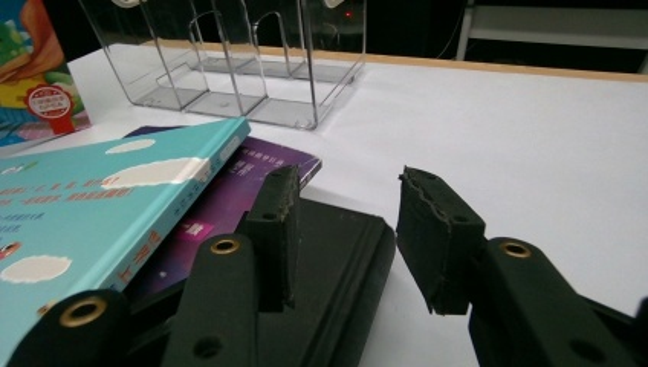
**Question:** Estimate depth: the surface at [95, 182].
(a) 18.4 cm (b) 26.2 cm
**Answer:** (a)

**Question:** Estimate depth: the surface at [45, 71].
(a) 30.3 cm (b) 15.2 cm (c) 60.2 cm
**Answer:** (a)

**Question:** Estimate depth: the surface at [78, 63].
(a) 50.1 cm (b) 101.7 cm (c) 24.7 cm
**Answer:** (a)

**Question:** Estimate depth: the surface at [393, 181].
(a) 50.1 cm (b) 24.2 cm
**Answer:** (b)

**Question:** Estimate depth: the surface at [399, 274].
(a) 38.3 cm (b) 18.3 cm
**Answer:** (b)

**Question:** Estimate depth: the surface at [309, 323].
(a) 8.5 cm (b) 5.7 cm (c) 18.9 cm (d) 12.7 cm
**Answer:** (d)

